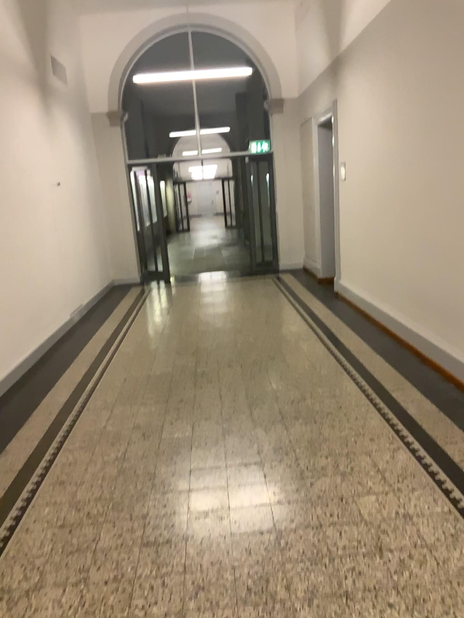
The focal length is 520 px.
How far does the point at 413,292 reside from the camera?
446 cm

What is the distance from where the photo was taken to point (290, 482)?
262 centimetres

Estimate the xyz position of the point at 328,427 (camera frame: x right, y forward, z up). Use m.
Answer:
(0.60, 3.18, -0.77)

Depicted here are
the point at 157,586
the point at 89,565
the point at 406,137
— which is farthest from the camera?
the point at 406,137

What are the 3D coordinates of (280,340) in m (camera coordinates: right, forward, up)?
(0.48, 4.99, -0.37)

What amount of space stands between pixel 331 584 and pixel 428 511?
65cm

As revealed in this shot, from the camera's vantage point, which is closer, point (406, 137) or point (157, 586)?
point (157, 586)

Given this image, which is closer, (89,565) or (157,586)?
(157,586)

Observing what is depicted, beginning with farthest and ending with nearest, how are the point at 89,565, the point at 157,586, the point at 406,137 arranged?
the point at 406,137 > the point at 89,565 > the point at 157,586

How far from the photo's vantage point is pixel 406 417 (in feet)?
10.5

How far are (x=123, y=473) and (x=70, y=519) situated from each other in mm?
422

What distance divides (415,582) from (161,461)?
1481 millimetres

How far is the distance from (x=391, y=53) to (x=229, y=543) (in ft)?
13.8

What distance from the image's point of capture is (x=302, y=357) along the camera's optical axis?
14.7ft

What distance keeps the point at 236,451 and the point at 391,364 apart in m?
1.73

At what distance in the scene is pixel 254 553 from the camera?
2.14m

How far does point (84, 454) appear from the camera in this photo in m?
3.08

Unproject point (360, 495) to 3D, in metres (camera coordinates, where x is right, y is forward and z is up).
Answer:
(0.62, 2.48, -0.93)

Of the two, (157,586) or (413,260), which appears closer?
(157,586)

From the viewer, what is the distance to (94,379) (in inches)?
171

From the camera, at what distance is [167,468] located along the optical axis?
2.85 meters

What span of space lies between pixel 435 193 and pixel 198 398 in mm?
2383

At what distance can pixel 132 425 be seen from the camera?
3.43m
